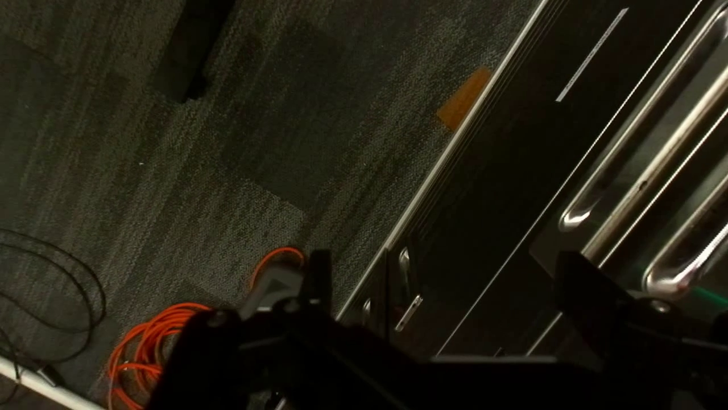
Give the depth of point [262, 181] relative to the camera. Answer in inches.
35.9 inches
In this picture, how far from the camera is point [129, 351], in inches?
41.2 inches
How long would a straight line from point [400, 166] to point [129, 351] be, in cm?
81.5 centimeters
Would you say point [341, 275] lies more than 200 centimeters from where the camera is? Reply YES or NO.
NO
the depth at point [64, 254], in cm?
98.9 centimeters
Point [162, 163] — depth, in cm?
91.4 centimeters
